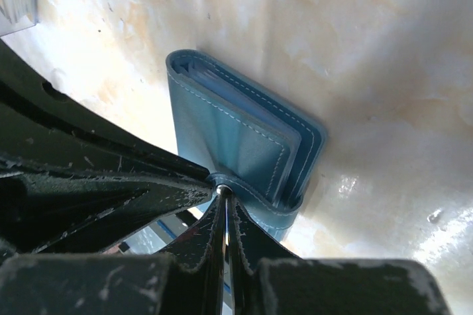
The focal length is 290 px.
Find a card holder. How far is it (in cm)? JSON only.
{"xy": [247, 135], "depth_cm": 11.4}
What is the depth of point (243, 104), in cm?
11.5
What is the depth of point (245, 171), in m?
0.129
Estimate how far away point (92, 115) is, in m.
0.109
